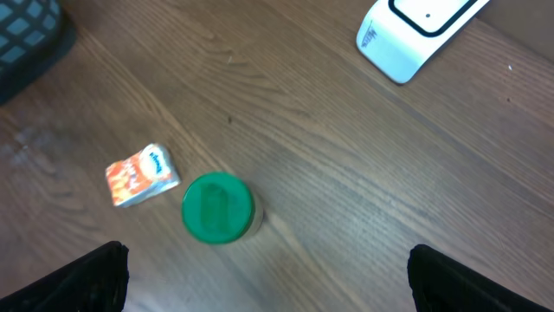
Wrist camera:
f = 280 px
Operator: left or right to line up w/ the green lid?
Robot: left
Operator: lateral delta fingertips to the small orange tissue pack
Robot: left 15.5 cm
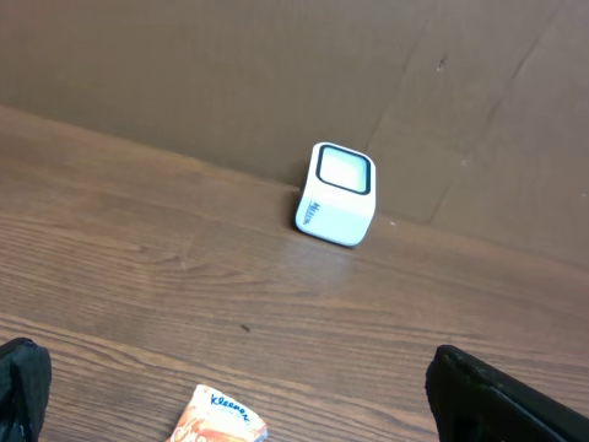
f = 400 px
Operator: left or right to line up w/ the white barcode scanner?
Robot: right
